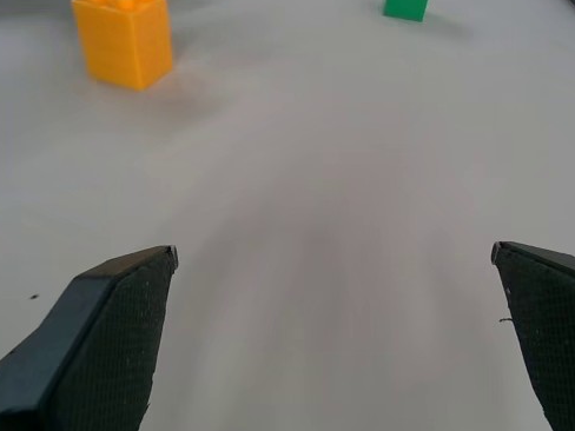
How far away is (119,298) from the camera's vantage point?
0.075 m

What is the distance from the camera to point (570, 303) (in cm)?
7.2

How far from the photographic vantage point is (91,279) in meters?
0.078

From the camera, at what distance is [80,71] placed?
267 millimetres

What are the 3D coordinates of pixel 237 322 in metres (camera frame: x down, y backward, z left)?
(0.034, -0.149, 0.016)

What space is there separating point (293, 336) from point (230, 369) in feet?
0.072

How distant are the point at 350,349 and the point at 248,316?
34 mm

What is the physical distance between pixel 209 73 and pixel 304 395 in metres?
0.200

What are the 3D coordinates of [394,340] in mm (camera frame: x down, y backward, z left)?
(39, -143, -33)

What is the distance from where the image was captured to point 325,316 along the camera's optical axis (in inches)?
5.95

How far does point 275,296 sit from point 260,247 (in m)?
0.023

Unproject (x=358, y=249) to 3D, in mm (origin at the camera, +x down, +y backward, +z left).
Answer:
(12, -173, -27)

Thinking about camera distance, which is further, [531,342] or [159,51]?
[159,51]

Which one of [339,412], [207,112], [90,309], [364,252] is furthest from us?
[207,112]

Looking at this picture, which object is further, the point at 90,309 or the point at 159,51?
the point at 159,51

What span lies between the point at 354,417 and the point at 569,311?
7.2 centimetres

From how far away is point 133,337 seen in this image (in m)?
0.078

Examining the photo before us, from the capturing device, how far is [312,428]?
0.405 feet

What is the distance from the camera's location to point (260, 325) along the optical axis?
0.485ft

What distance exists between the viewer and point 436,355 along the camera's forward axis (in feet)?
0.448

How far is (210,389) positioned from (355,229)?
8.2 cm

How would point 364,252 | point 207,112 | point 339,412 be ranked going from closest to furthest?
point 339,412, point 364,252, point 207,112
